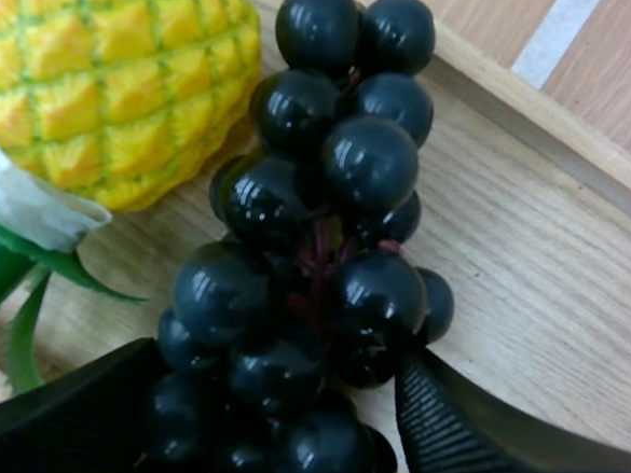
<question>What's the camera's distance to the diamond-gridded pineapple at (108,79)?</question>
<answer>7.9 centimeters</answer>
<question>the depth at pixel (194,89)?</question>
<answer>8.8 centimeters</answer>
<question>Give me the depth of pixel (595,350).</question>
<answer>12.8 centimeters</answer>
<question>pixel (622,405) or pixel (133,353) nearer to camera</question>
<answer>pixel (133,353)</answer>
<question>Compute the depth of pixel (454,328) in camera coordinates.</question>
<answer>13.0 centimeters</answer>
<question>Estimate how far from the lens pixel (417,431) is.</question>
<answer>9.1 centimeters</answer>
